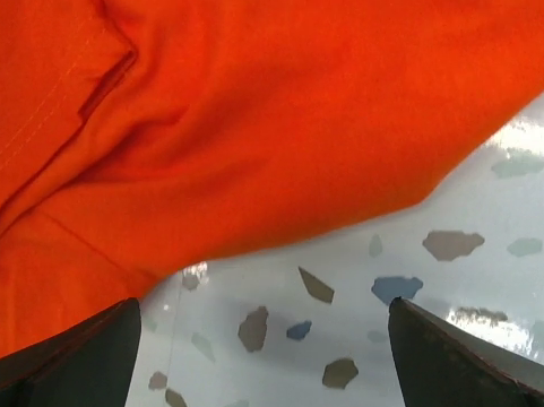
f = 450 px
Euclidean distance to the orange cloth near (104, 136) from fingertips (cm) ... 9.1
